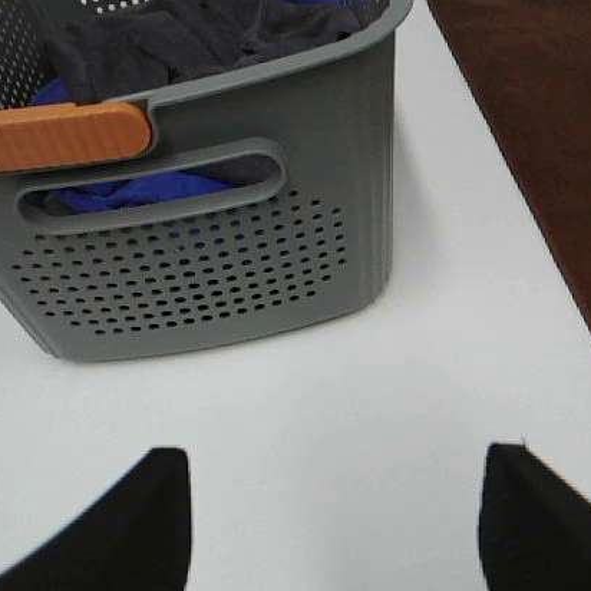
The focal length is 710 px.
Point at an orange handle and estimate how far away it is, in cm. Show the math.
Pixel: (7, 138)
Endpoints: (11, 109), (15, 172)
Apparent span = √((15 - 11)² + (172 - 109)²) = 63 px
Physical span ≈ 2.5 cm
Distance from the camera = focal length × physical span / apparent span = 710 × 2.5 / 63 = 28.2 cm
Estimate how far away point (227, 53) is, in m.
0.47
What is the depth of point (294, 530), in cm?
36.8
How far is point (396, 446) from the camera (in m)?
0.39
